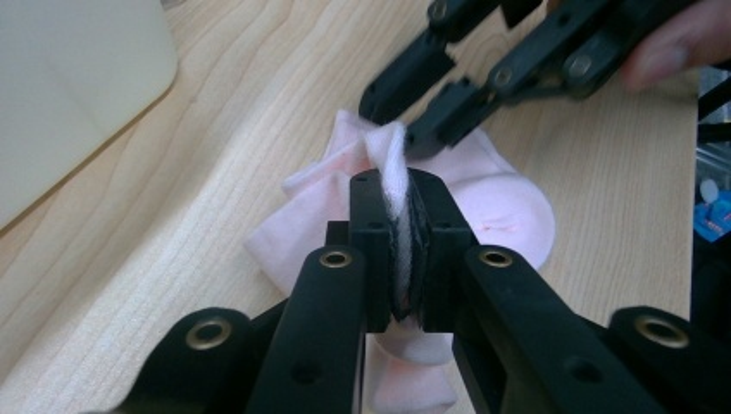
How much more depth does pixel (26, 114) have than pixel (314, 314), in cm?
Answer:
The gap is 5.6 cm.
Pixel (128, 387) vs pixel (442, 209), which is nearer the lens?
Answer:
It's pixel (442, 209).
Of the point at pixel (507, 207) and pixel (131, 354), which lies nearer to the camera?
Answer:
It looks like pixel (131, 354) is nearer.
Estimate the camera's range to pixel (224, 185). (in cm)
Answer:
Approximately 15.5 cm.
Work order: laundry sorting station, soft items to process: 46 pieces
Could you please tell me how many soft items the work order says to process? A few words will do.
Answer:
46 pieces
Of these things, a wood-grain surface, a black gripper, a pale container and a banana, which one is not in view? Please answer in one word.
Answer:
Banana
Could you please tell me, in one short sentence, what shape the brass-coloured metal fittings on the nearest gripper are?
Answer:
They are round, like small rings.
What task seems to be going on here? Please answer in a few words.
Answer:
Handling or folding pink cloth
